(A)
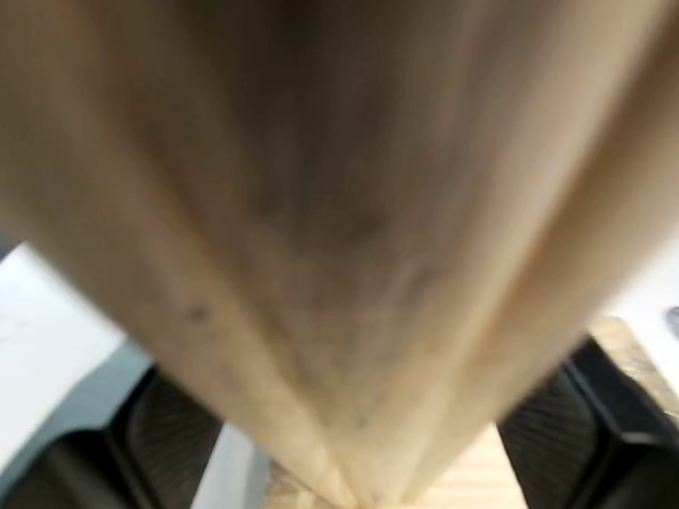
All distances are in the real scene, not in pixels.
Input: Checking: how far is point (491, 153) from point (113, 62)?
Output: It's about 0.075 metres.
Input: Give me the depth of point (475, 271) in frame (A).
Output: About 0.077 metres.
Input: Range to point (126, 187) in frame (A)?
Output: I'd say 0.071 metres.
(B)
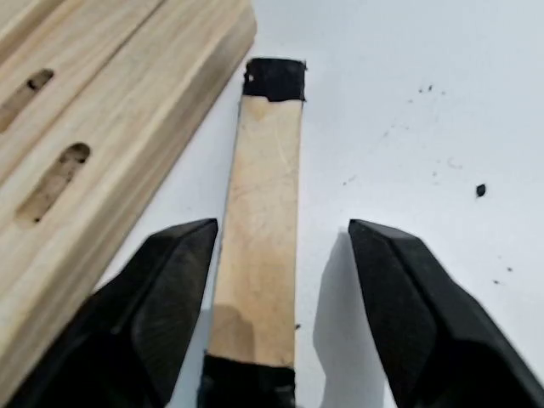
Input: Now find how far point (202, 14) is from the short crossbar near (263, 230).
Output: Just about 0.105 metres.
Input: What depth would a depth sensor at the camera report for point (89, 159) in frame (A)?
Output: Approximately 0.071 metres.
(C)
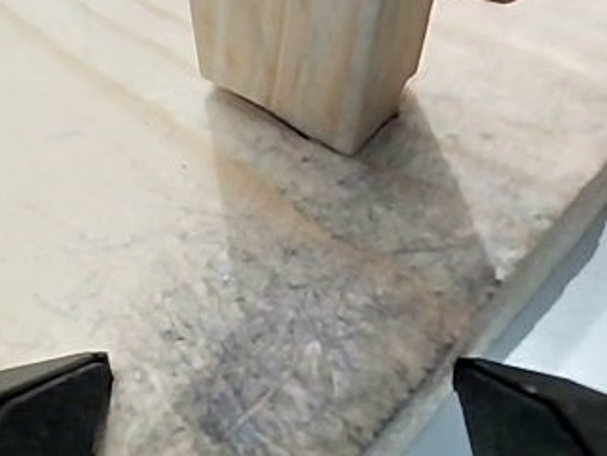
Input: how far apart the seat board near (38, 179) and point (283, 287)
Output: Around 0.063 metres, point to point.
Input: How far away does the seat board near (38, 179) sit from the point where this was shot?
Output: Its depth is about 0.125 metres.
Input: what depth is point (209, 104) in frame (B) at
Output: Around 0.125 metres.
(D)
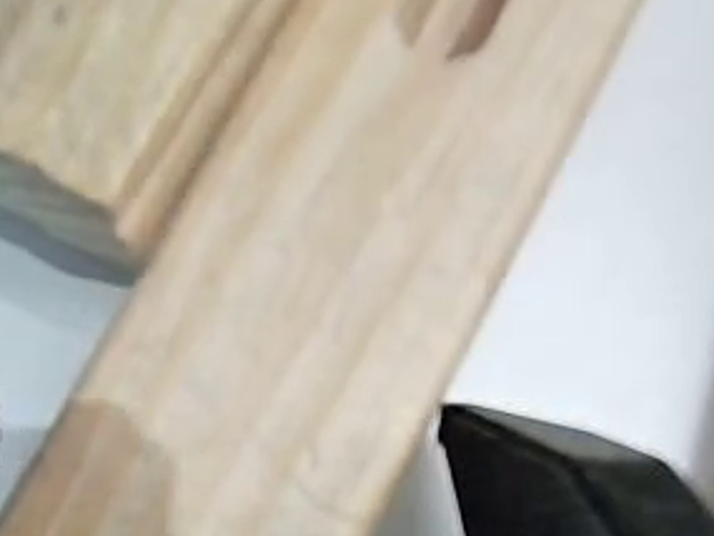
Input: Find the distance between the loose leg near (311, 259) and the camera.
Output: It's 0.099 metres away.
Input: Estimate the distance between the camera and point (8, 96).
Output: 0.104 metres or so.
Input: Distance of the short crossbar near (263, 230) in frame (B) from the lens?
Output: 0.091 metres.
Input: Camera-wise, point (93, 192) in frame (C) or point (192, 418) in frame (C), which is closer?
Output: Point (192, 418) in frame (C).
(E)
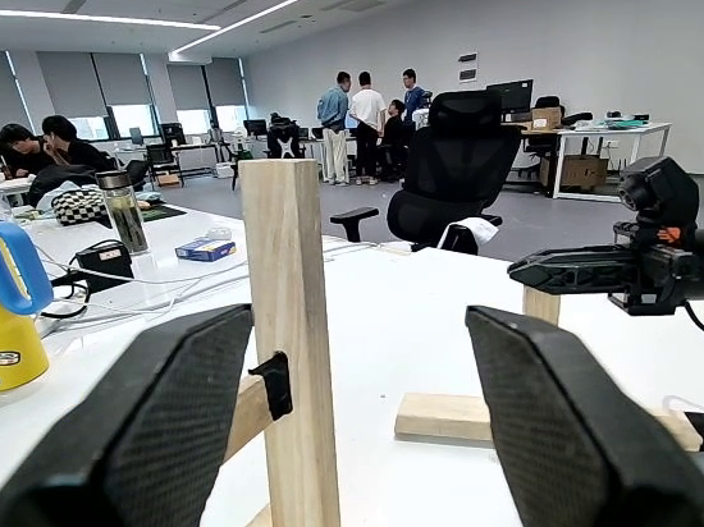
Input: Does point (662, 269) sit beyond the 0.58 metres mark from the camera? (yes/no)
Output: No.
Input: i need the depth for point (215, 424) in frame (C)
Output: Close to 0.088 metres.
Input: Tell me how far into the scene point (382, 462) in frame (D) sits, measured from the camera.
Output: Depth: 0.090 metres.
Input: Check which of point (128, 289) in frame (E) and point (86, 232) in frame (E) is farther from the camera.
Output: Point (86, 232) in frame (E) is more distant.
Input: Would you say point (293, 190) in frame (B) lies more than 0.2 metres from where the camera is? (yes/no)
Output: No.
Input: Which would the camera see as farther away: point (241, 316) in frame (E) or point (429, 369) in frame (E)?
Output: It's point (429, 369) in frame (E).
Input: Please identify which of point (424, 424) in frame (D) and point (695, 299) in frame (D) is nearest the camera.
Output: Point (424, 424) in frame (D) is nearer.
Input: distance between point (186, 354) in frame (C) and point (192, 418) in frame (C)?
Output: Close to 0.011 metres.
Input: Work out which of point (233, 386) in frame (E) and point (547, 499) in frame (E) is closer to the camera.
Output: Point (547, 499) in frame (E), by the look of it.
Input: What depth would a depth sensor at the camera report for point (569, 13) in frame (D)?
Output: Roughly 0.115 metres from the viewpoint.
